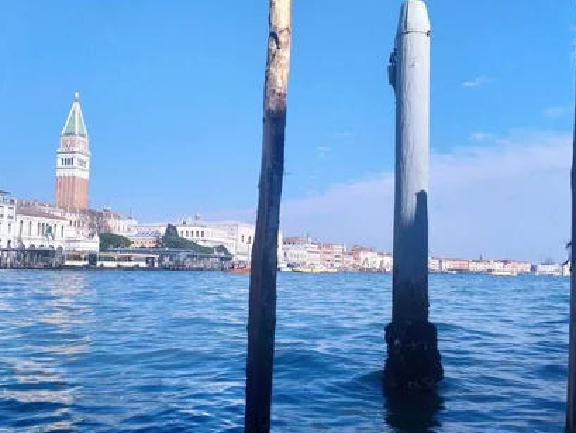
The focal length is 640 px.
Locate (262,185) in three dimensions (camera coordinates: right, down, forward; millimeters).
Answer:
(-201, -248, 5095)

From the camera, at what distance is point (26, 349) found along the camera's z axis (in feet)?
36.8

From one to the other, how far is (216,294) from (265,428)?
99.4ft

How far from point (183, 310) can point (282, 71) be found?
1701 centimetres

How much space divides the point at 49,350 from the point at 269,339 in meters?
7.40

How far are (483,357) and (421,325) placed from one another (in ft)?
13.5

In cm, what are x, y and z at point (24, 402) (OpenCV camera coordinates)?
(-290, 205, 714)

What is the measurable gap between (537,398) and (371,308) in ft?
53.6

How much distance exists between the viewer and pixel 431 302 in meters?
28.1

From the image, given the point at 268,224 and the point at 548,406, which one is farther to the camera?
the point at 548,406

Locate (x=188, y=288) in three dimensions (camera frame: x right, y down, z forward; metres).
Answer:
(-6.64, 4.78, 42.65)

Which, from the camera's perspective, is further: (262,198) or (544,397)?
(544,397)

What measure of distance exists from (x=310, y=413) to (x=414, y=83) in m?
4.09

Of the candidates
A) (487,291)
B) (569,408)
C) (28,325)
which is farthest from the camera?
(487,291)

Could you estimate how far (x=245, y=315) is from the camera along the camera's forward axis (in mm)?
19848

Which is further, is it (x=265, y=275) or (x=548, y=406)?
(x=548, y=406)

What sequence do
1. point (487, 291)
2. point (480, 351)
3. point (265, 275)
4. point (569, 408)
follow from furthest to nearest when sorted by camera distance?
1. point (487, 291)
2. point (480, 351)
3. point (265, 275)
4. point (569, 408)

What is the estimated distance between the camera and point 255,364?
16.5ft

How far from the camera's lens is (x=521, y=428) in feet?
20.5

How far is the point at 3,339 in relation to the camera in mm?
12409

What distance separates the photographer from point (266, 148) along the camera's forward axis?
16.8ft

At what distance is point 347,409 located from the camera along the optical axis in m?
7.06

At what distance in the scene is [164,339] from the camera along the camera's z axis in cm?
1312
